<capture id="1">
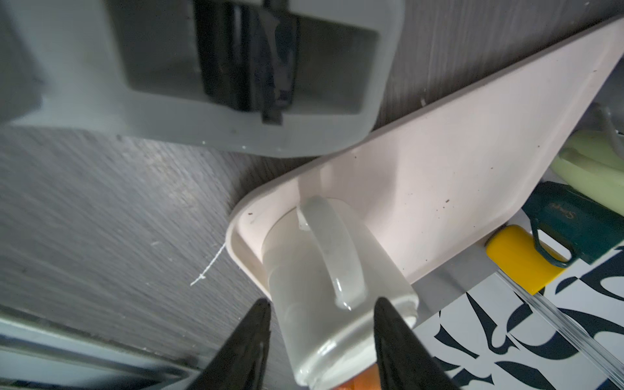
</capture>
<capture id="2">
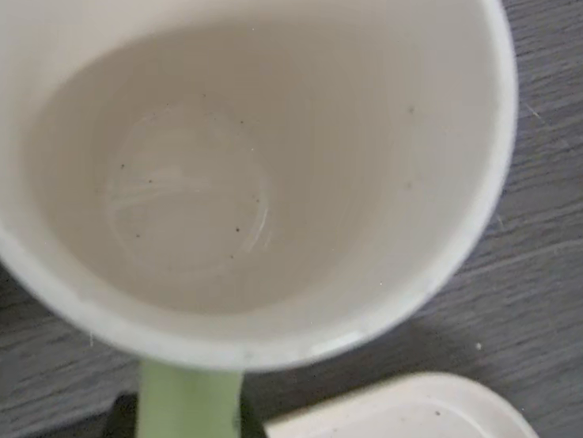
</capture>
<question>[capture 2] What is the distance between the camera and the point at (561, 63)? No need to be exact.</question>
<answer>Close to 0.24 m.</answer>
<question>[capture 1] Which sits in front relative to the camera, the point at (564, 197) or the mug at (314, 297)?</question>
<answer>the mug at (314, 297)</answer>
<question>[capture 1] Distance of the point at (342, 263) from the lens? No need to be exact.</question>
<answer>That's 0.10 m.</answer>
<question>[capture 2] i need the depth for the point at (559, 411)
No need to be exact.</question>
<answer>The depth is 0.21 m.</answer>
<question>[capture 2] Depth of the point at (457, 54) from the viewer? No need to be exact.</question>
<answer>I'd say 0.08 m.</answer>
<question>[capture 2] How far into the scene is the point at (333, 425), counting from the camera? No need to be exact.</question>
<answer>It's 0.18 m away.</answer>
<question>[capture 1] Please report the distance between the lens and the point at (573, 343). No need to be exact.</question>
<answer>Maybe 0.61 m.</answer>
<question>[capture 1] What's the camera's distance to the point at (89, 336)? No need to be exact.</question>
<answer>Around 0.14 m.</answer>
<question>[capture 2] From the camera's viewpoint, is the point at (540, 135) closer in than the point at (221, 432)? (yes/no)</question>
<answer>no</answer>
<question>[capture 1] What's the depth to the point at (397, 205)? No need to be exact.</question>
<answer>0.21 m, roughly.</answer>
